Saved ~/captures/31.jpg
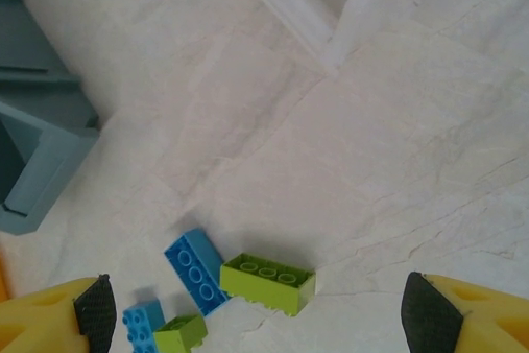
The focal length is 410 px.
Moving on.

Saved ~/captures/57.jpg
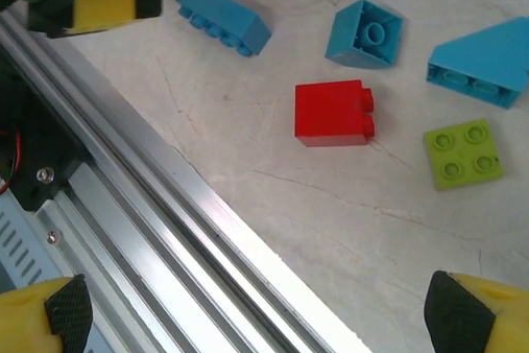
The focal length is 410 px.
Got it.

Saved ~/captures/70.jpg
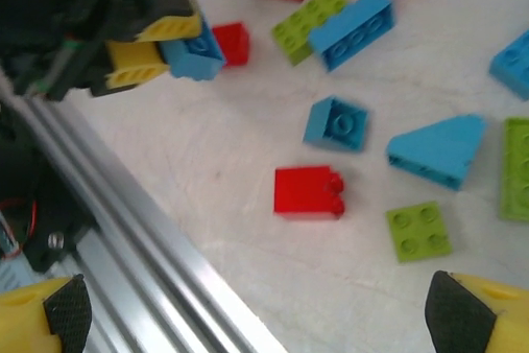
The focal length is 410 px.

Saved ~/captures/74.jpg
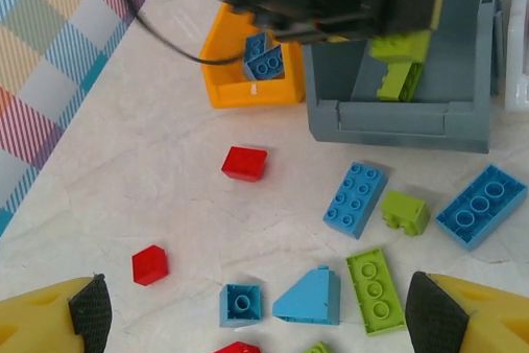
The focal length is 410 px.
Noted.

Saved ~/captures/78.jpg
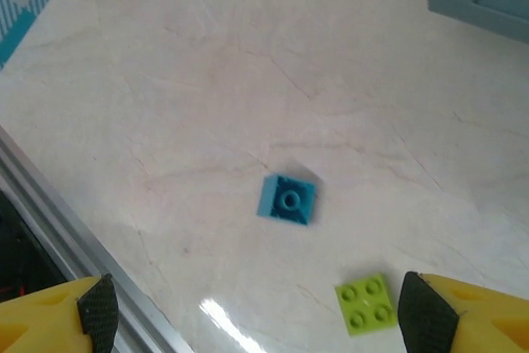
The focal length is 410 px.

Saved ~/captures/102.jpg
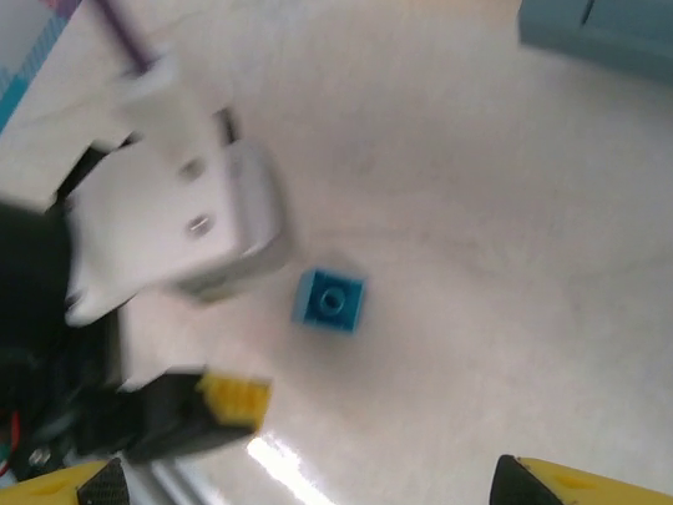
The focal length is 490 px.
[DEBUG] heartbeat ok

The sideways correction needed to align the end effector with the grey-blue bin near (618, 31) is 14 cm to the right.
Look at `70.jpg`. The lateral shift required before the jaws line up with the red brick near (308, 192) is 4 cm to the right.
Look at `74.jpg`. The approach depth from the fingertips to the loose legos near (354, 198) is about 24 cm.
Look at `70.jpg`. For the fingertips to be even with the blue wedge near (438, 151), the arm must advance 15 cm.
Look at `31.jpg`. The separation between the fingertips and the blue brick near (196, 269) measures 25 cm.
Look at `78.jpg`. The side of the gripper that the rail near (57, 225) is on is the left.
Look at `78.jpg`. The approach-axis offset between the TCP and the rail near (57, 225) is 27 cm.
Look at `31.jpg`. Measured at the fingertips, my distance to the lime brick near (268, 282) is 20 cm.
